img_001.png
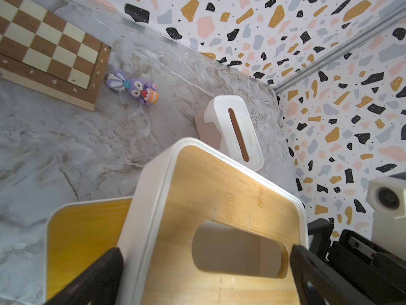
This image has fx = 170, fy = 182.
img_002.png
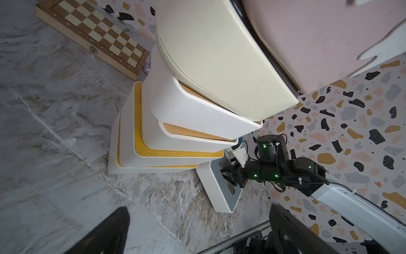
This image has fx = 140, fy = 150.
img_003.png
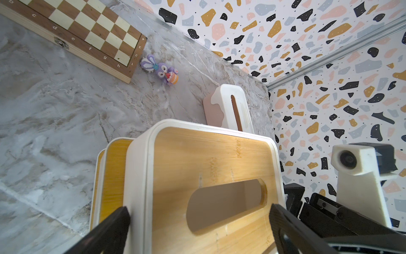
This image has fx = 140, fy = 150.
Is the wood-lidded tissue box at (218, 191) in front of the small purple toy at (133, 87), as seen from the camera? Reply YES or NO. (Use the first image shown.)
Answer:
YES
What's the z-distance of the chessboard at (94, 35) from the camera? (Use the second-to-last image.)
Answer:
Approx. 38.7 cm
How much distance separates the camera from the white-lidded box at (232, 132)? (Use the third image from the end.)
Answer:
Approx. 41.0 cm
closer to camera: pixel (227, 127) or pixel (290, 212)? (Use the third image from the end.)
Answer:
Pixel (290, 212)
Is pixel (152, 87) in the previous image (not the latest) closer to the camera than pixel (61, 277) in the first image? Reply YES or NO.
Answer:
NO
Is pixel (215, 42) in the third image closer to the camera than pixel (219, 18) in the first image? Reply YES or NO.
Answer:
NO
